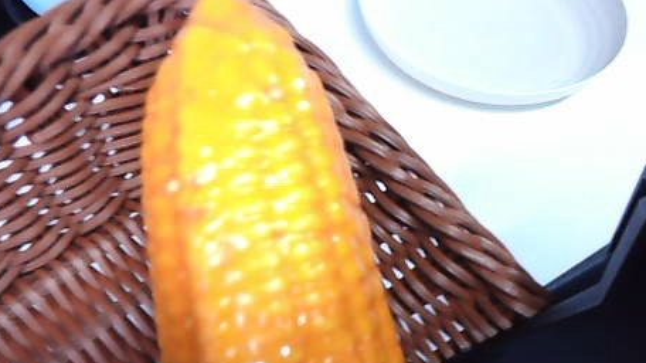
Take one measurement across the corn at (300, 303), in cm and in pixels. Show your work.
Physical size ~ 5.0 cm
Edge pixels: (158, 335), (382, 285)
Size in the image = sqrt((382 - 158)**2 + (335 - 285)**2) = 230 px
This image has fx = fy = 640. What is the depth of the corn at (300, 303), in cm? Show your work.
Depth = focal length * physical size / size in the image = 640 * 5.0 / 230 = 13.9 cm
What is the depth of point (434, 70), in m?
0.467
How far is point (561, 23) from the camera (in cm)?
50.3
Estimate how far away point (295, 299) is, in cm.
13.0
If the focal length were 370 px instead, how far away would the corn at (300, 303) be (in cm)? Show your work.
Depth = focal length * physical size / size in the image = 370 * 5.0 / 230 = 8.0 cm
